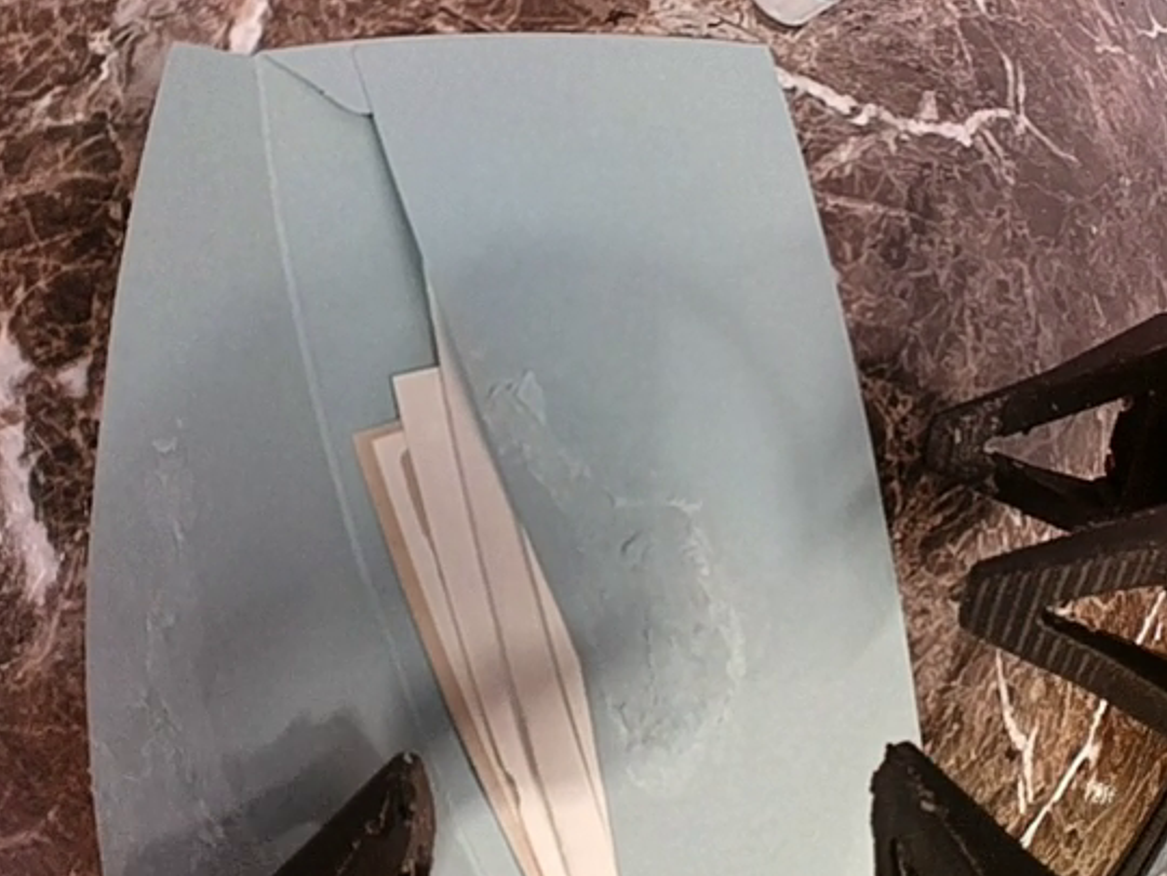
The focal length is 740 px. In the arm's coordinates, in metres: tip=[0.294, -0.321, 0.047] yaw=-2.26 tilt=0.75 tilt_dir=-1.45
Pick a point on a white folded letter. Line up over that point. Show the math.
White folded letter: at (487, 613)
Spot straight below the gripper: (554, 726)
Error right in the image ≈ -0.011 m
Error up in the image ≈ 0.021 m
Image right, in the arm's axes = (cos(yaw), sin(yaw)) = (cos(-2.26), sin(-2.26)) = (-0.636, -0.772)
Image up, in the arm's axes = (-sin(yaw), cos(yaw)) = (0.772, -0.636)
Move = error right * image right + error up * image up = -0.011 * (-0.636, -0.772) + 0.021 * (0.772, -0.636) = (0.023, -0.005) m
Goal = tip + move = (0.294, -0.321) + (0.023, -0.005) = (0.317, -0.326) m
Length of the move = sqrt(0.023^2 + (-0.005)^2) = 0.024 m
Lined up before moving (within 0.02 m)? 0.024 >= 0.02, so no
